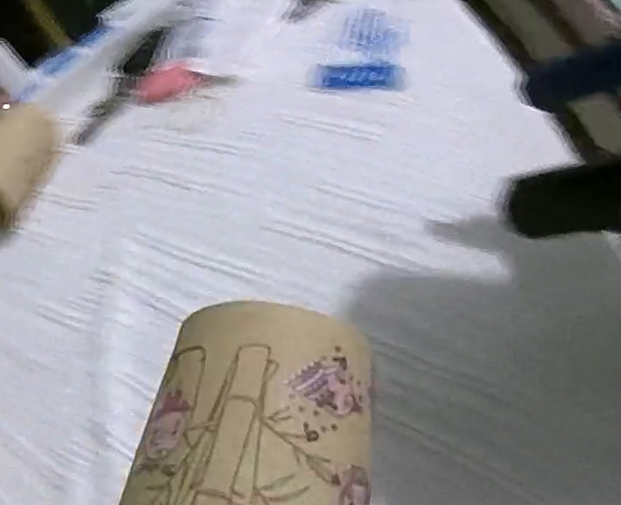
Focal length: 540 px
[request] Which of the surface at (253,13) and the surface at (208,375) is the camera farther from?
[reply] The surface at (253,13).
[request] Say whether the surface at (446,181) sits closer to the lens than the surface at (291,126) does.
[reply] Yes.
[request] If you measured from the camera, would the surface at (162,342) or the surface at (550,209) be closer?
[reply] The surface at (550,209).
[request] how far is it the surface at (253,13) to the surface at (446,181)
Report lengths in cm. No need to be exact. Say it as you would aloud.
[reply] Twenty-four centimetres.
[request] How far back from the lens is the surface at (350,278) (cm)? No need to be exact. Say it as you would aloud.
[reply] Twenty-five centimetres.
[request] Distance, the surface at (350,278) to the surface at (550,209) (cm)? No need to be exact. Say it as you would aloud.
[reply] Thirteen centimetres.
